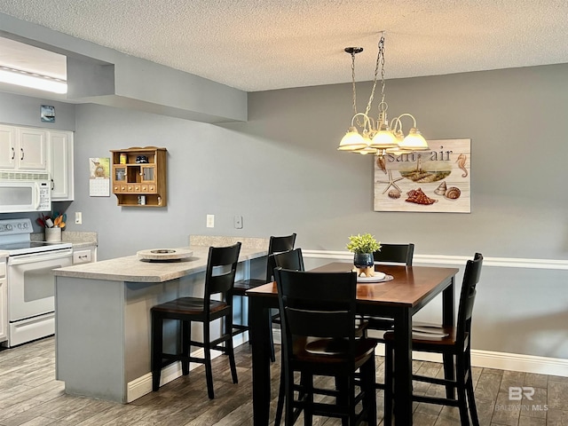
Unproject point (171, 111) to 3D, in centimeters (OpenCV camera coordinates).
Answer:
(-86, -78, 443)

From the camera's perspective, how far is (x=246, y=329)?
4.45 m

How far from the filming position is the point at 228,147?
17.3ft

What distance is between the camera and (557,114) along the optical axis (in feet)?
13.7

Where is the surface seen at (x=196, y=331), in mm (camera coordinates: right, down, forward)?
(-657, 890, 4324)

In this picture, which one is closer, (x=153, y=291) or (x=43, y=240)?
(x=153, y=291)

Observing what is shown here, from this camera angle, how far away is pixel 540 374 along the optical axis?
4.23 metres

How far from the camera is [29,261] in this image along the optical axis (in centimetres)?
503

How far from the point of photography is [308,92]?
4.96m

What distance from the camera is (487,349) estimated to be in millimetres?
4418

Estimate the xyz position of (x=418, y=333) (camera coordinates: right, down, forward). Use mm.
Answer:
(752, 673, 3219)

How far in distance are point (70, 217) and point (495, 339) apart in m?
4.32

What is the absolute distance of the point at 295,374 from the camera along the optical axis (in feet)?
13.8

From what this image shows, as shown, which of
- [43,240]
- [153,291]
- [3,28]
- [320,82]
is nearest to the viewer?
[3,28]

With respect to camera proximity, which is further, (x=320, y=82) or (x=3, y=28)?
(x=320, y=82)

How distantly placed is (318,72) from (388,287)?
195 cm

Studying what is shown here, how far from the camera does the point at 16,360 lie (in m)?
4.52

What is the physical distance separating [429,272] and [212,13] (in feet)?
6.90

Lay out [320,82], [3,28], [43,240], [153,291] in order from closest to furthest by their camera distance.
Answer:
[3,28] < [153,291] < [320,82] < [43,240]

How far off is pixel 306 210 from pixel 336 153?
0.55m

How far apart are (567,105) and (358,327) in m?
2.30

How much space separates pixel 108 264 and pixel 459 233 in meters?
2.63

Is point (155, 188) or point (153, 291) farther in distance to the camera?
point (155, 188)
